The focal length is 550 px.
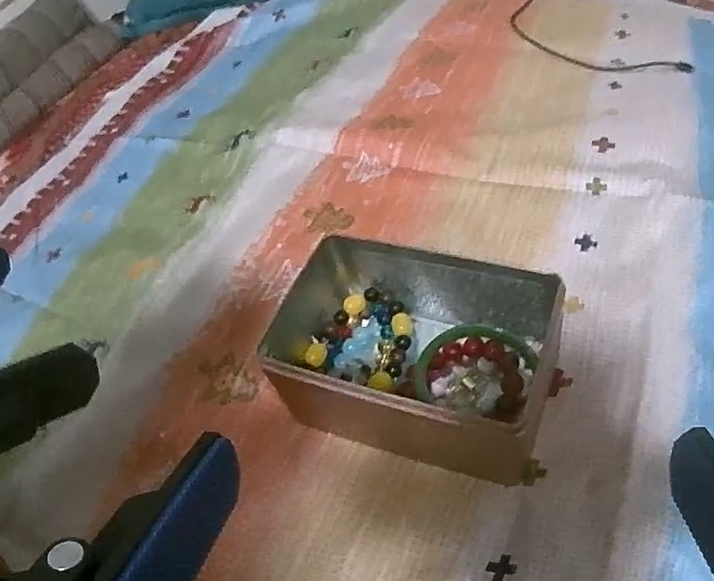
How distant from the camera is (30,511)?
0.303 metres

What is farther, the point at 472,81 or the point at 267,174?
the point at 472,81

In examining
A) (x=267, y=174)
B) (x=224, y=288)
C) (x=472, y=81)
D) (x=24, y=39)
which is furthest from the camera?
(x=24, y=39)

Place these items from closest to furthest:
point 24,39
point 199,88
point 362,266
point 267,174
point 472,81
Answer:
point 362,266 < point 267,174 < point 472,81 < point 199,88 < point 24,39

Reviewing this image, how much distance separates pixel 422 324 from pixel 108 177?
1.331ft

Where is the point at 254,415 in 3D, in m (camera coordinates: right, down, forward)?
(-0.064, 0.074, 0.326)

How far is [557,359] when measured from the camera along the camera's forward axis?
303 millimetres

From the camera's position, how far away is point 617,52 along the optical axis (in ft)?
1.685

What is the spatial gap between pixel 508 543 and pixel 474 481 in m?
0.039

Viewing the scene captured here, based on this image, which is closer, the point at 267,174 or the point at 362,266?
the point at 362,266

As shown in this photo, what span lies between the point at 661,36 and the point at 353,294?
496 millimetres

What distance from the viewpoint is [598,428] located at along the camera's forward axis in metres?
0.273

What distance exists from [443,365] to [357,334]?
61mm

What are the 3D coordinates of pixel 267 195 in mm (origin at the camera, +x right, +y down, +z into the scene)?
(-77, -79, 460)

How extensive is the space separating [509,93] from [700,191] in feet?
0.695

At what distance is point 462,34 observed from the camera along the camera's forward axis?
0.586 m

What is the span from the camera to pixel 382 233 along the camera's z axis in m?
0.408

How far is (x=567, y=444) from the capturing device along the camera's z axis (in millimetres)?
273

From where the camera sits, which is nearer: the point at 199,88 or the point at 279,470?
the point at 279,470

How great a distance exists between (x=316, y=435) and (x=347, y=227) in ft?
0.551

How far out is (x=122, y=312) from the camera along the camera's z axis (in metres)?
0.407

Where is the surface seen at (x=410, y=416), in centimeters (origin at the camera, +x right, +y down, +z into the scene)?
(2.3, 5.7, 24.7)

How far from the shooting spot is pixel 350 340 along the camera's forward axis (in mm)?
346
